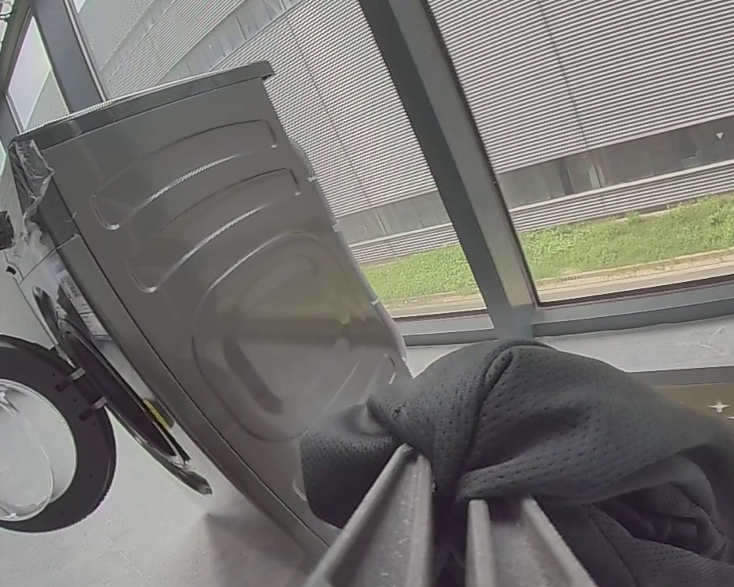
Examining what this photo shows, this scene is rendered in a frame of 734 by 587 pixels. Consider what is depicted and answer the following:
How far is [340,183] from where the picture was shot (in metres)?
1.167

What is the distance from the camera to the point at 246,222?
22.65 inches

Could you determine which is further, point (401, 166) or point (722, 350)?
point (401, 166)

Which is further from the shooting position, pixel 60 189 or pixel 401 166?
pixel 401 166

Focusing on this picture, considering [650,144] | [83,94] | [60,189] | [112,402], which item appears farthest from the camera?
[83,94]

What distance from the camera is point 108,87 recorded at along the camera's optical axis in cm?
151.5

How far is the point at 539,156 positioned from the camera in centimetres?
84.9

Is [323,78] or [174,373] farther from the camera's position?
[323,78]

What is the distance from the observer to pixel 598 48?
64.6cm

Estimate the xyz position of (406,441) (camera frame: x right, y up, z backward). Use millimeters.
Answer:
(8, -33, -90)

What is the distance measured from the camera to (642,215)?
0.801 meters

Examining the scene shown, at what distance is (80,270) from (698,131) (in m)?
1.052

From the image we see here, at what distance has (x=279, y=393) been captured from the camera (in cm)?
59.1

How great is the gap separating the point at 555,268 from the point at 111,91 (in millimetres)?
1853

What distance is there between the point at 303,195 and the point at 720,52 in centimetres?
83.6

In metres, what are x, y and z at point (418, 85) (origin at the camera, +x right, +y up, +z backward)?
(0.093, 0.404, -0.735)

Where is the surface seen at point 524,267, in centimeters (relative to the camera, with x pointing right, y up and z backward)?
(40.6, 6.2, -101.8)

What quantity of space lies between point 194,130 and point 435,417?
55.0 centimetres

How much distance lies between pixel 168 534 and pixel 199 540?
0.431ft

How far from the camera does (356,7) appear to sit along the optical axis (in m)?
0.823

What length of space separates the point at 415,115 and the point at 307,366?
0.520 metres

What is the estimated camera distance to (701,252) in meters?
0.770

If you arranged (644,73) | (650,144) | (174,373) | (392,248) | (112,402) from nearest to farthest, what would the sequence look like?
(174,373), (644,73), (650,144), (112,402), (392,248)
